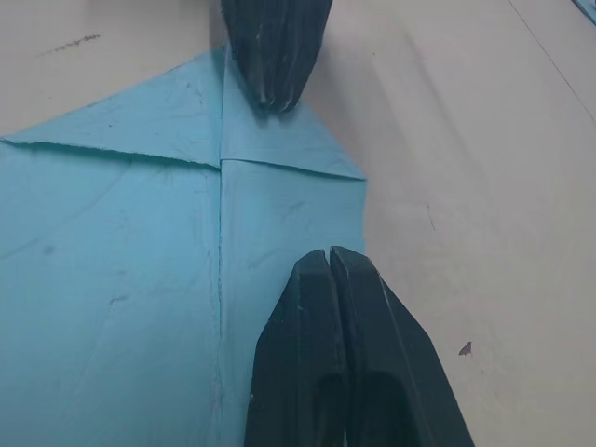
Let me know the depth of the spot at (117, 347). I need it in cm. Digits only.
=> 7.2
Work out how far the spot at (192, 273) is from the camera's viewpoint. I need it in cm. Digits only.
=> 8.5
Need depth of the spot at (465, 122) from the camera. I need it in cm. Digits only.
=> 18.4
